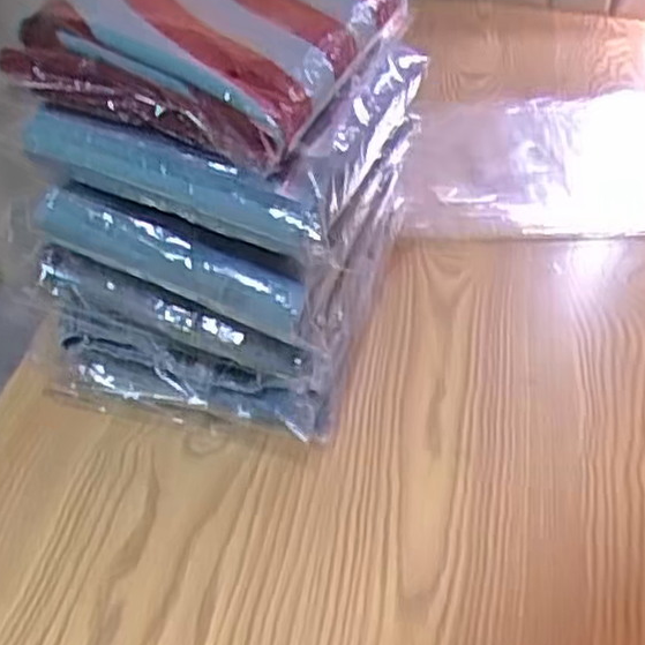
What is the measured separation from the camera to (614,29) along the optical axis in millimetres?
1350

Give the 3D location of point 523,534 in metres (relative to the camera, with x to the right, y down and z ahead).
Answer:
(0.134, 0.141, 0.598)

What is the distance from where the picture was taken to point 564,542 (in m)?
0.597

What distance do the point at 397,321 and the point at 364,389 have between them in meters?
0.086

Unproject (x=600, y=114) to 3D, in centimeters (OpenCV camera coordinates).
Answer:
(34.1, -25.5, 111.1)

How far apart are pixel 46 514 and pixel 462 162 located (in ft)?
2.026

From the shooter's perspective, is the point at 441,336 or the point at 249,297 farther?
the point at 441,336

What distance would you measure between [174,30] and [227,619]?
1.126 ft

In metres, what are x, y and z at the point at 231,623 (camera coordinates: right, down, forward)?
(-0.054, 0.178, 0.535)

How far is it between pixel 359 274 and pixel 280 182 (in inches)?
8.34

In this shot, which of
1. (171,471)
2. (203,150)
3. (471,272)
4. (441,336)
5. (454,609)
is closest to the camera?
(203,150)

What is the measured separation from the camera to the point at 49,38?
0.519 metres

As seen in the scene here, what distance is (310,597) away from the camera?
550mm

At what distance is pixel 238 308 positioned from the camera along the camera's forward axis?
0.557 meters

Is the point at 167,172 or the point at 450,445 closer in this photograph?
the point at 167,172

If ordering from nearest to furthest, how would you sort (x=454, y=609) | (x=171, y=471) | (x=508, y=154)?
(x=454, y=609) < (x=171, y=471) < (x=508, y=154)

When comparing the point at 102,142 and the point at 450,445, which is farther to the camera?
the point at 450,445

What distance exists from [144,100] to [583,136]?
0.710 m

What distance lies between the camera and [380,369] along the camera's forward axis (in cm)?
70.5

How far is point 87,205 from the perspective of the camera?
542mm

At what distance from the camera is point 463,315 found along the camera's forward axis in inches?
30.19

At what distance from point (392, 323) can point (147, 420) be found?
216 millimetres

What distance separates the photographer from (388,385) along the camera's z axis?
0.693 metres
